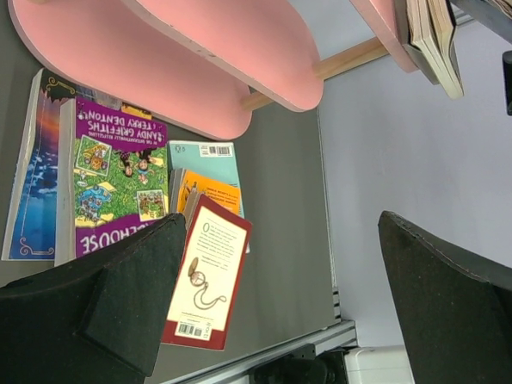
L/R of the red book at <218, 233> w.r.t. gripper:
left
